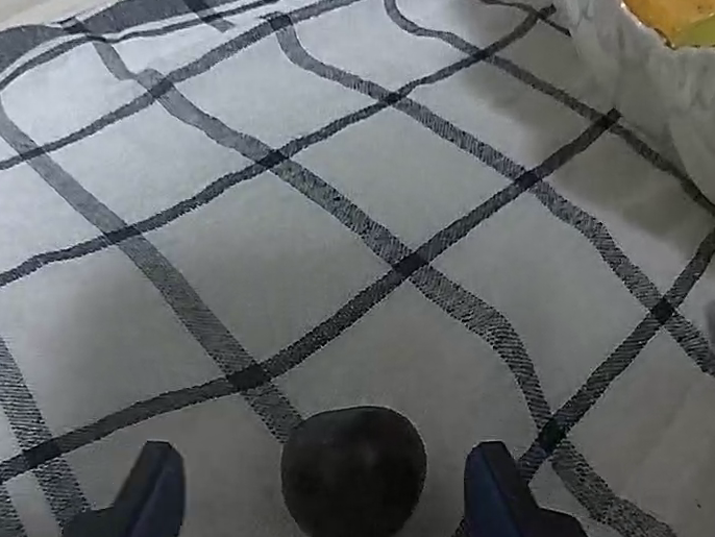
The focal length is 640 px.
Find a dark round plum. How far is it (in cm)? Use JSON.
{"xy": [356, 465], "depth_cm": 11.7}
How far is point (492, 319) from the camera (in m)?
0.16
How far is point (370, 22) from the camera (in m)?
0.26
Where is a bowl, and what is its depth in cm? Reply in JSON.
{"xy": [704, 107], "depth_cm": 13.6}
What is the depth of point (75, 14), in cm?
27.8
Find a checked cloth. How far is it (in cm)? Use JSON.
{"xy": [217, 211], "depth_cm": 19.0}
